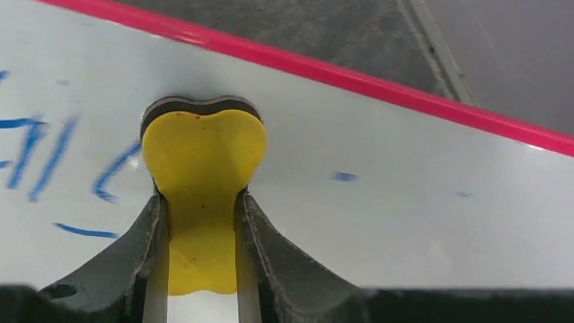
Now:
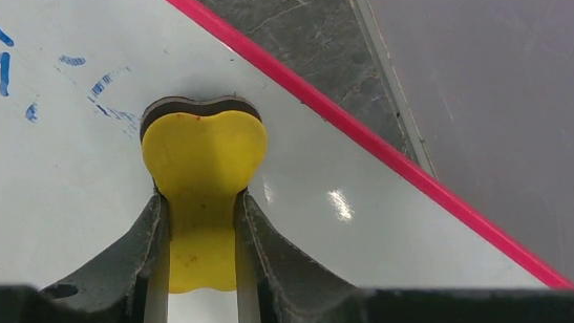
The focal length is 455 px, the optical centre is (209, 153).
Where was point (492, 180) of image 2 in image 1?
[544, 108]
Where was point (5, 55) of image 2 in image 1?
moved
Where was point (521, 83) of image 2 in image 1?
out of view
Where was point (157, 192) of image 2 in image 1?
on the gripper
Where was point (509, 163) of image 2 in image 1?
[561, 85]
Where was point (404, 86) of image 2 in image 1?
[435, 17]
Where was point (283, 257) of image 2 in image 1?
on the gripper
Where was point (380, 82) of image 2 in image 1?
[402, 15]
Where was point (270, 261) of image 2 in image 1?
on the gripper
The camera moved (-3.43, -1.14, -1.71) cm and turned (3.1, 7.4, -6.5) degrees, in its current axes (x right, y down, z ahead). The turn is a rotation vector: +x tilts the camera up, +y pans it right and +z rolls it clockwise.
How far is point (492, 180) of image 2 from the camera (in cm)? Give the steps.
Match in image 1: (544, 108)
Lens distortion: small
With the camera's turn undone = (544, 108) rotated by (-3.1, -7.4, 6.5) degrees = (462, 167)
Shift in x = 462 − 492 = -30 px
Pixels from centre = 462 − 209 = 253 px
Depth = (focal length × move right − pixels from centre × move ahead) / shift = (455 × (-3.43) − 253 × (-1.71)) / (-30) = (-1560.65 − (-432.63)) / (-30) = -1128.02 / (-30) = 37.6 cm
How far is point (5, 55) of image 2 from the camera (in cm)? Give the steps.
Match in image 1: it moved, so can't triangulate
Depth ≈ 16.6 cm
